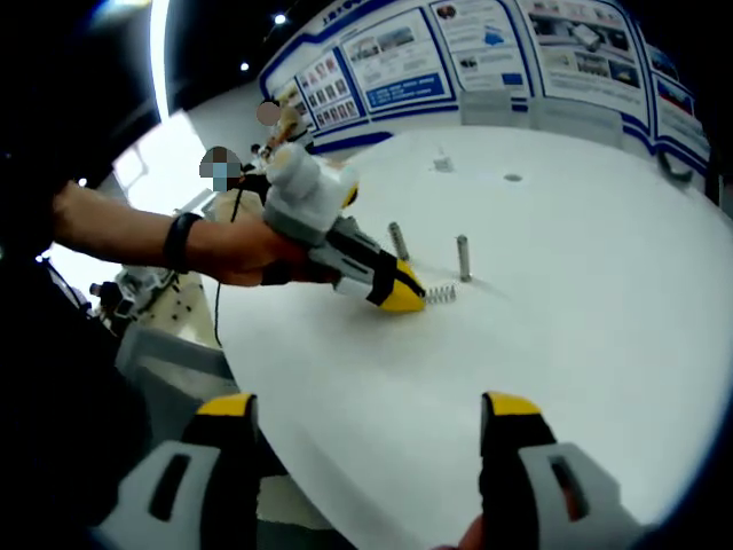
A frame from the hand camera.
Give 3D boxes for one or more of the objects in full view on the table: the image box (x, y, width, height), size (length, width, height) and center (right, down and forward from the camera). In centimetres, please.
1. metal cylinder: [457, 235, 15, 47], [1.3, 1.0, 5.5], [10.6, -1.6, 24.7] cm

